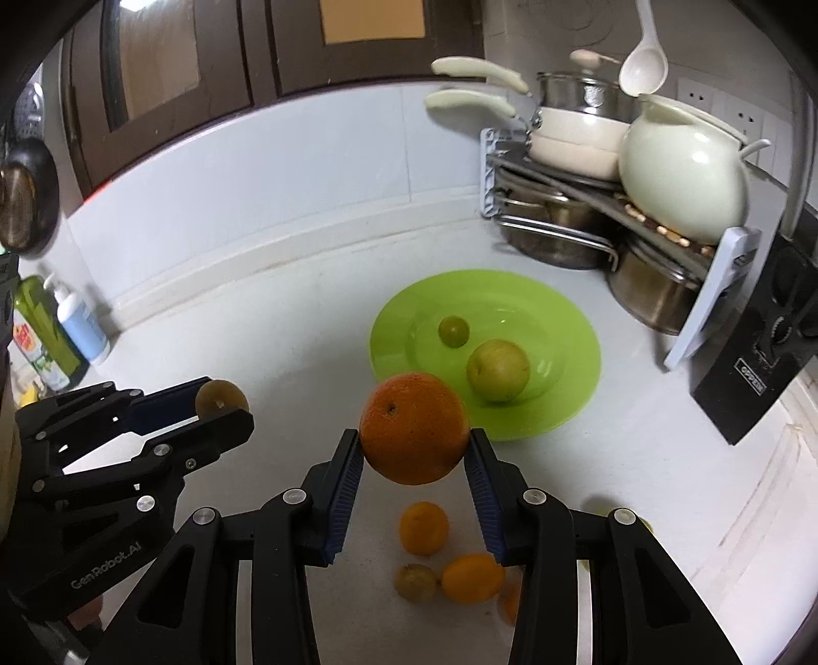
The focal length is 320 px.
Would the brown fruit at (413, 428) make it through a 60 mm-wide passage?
yes
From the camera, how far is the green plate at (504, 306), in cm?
33.7 cm.
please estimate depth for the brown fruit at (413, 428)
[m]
That's 0.099 m.
